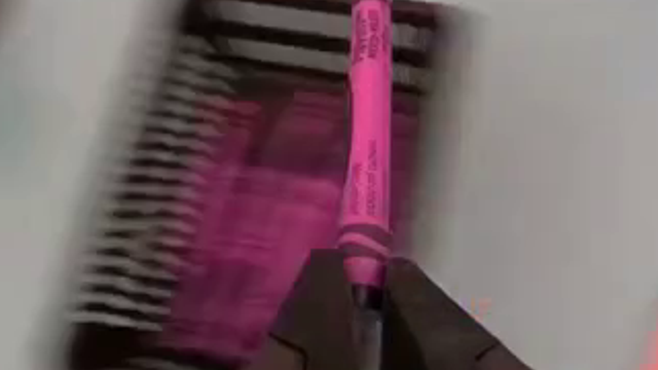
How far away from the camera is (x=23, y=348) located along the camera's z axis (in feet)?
0.90

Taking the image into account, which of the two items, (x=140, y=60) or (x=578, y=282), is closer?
(x=578, y=282)

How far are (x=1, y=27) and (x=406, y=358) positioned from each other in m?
0.31

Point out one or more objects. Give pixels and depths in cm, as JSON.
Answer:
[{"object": "purple crayon", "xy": [364, 114], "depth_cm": 11.8}]

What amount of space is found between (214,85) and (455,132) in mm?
103

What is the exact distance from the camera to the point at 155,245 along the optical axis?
0.26 metres

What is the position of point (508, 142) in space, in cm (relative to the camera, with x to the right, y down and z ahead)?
(7.1, -1.7, 26.7)

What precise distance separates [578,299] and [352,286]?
17.8 cm

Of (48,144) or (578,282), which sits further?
(48,144)

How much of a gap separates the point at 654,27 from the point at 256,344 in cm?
20.0

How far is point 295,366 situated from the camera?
0.229ft

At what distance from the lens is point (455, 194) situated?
26.5cm

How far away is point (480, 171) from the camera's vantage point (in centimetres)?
26.6

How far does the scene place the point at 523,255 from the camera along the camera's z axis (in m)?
0.26

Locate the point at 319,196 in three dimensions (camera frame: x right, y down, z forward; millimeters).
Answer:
(-4, 5, 266)

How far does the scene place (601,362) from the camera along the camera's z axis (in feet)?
0.79

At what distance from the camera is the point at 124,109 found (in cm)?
29.7
